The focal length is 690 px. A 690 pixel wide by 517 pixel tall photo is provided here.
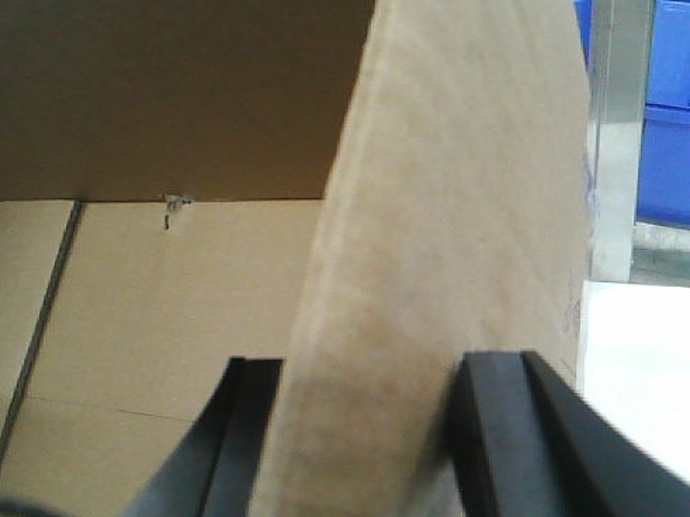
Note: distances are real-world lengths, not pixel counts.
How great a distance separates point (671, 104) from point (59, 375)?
772mm

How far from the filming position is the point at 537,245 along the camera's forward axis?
6.35 inches

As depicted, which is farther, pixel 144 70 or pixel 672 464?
pixel 672 464

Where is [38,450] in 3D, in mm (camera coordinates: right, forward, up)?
(-163, 393, -102)

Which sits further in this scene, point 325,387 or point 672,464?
point 672,464

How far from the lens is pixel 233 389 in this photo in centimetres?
9.9

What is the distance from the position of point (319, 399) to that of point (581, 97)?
18.4cm

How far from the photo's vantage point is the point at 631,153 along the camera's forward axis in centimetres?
70.7

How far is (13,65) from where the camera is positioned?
1.029ft

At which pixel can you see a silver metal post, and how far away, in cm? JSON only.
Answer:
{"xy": [623, 77], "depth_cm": 64.4}

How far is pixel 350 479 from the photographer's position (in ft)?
0.26

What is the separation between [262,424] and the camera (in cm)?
9.1

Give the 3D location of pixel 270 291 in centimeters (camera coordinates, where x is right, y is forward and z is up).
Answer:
(-4.1, 38.8, -1.8)

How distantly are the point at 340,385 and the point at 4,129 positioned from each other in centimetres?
34.3

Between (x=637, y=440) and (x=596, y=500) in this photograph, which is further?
(x=637, y=440)

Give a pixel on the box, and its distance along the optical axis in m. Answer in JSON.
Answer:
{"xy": [472, 146], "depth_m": 0.111}

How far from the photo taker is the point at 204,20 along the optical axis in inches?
9.37

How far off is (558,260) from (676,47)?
806mm

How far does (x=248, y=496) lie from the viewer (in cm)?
8.0
